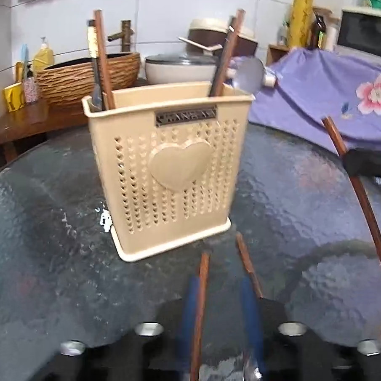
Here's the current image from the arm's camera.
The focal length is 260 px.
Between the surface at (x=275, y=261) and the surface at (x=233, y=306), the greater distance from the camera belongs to the surface at (x=275, y=261).
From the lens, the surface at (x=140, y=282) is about 23.9 centimeters away.
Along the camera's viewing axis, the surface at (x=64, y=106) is 75.2 centimeters out.
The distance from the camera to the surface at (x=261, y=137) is 55.1 centimeters.
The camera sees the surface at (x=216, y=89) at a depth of 25.4 centimeters.
